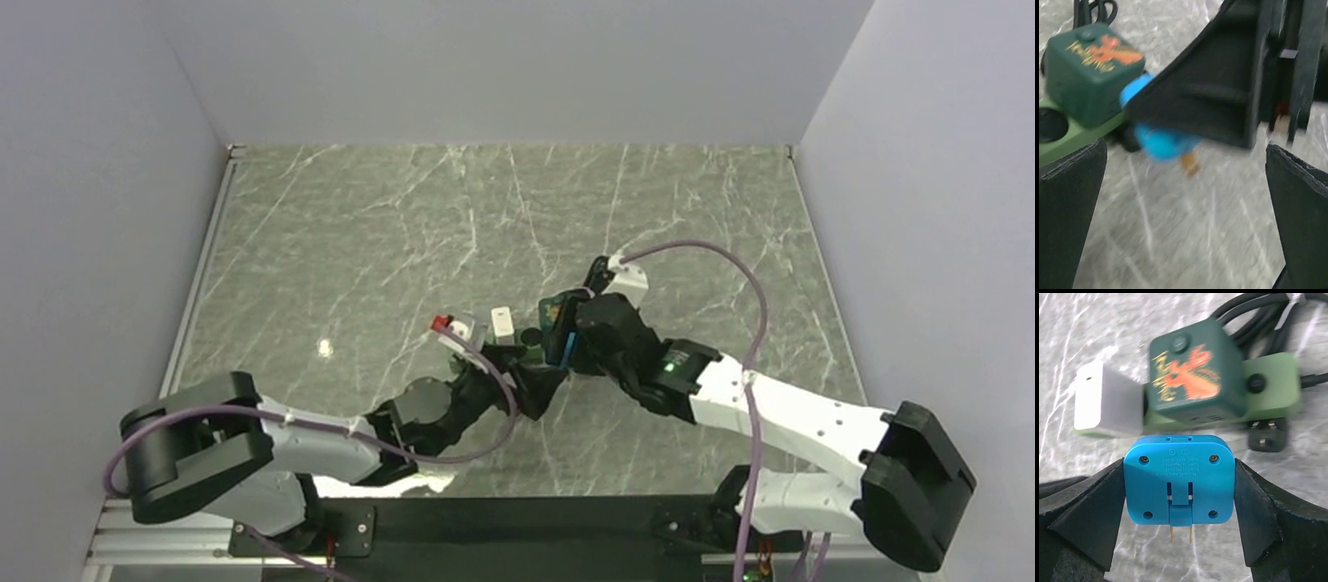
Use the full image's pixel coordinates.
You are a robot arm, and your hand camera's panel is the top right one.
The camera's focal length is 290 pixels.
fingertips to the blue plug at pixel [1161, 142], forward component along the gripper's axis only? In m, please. About 0.013 meters
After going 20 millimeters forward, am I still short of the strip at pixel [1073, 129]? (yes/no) Yes
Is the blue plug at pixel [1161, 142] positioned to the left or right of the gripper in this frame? Left
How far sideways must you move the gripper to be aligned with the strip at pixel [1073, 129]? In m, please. 0.095 meters to the left
